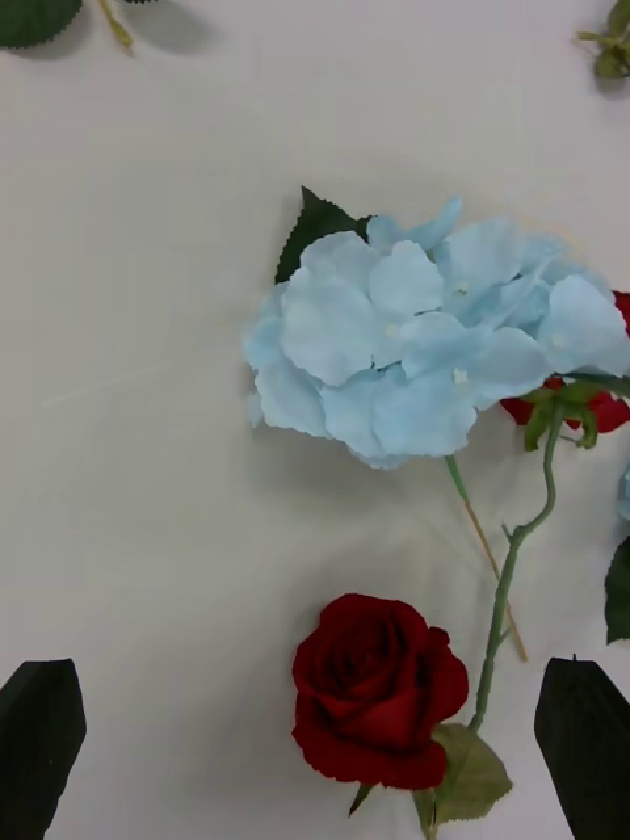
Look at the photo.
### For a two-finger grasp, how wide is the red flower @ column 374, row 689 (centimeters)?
7.4 centimeters

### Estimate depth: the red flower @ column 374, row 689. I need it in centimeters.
22.7 centimeters

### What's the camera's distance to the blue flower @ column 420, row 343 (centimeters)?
17.7 centimeters

